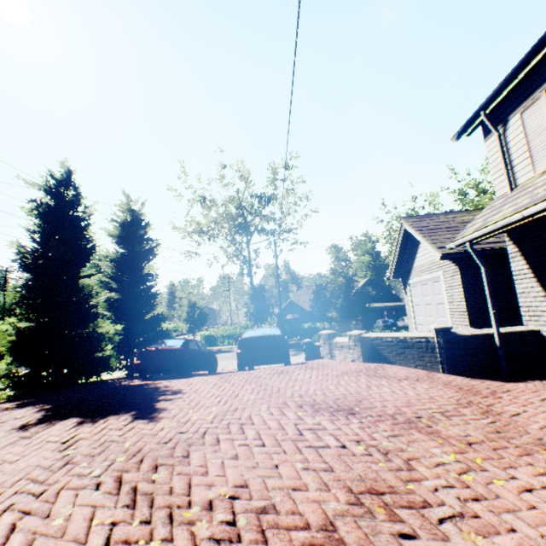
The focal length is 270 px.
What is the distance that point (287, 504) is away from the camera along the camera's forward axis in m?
2.52

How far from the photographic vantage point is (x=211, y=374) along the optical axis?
34.5ft

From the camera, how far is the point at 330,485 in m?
2.75

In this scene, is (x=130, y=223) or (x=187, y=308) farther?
(x=187, y=308)

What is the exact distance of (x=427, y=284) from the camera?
12.0 meters

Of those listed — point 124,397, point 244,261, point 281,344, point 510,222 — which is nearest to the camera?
point 510,222

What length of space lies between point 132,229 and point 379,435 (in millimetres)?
18637

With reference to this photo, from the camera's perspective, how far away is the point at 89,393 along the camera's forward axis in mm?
7984

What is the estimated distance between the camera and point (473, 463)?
302 cm

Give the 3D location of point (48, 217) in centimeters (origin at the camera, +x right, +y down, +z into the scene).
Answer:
(-1025, -255, 1245)

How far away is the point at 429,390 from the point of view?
17.7 feet

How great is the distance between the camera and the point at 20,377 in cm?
1102

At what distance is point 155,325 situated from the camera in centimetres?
1778

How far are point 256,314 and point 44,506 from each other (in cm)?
2803

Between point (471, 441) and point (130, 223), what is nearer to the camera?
point (471, 441)

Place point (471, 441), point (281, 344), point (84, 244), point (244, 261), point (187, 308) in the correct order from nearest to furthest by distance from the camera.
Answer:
point (471, 441), point (281, 344), point (84, 244), point (187, 308), point (244, 261)

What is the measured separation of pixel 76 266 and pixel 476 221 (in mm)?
15759

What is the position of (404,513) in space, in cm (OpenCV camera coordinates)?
(113, 207, 235)

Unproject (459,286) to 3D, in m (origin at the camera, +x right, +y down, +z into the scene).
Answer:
(6.57, 0.47, 9.62)

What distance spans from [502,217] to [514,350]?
10.8ft

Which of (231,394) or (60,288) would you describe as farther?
(60,288)

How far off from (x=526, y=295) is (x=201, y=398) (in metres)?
8.25

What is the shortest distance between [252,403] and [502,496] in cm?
373
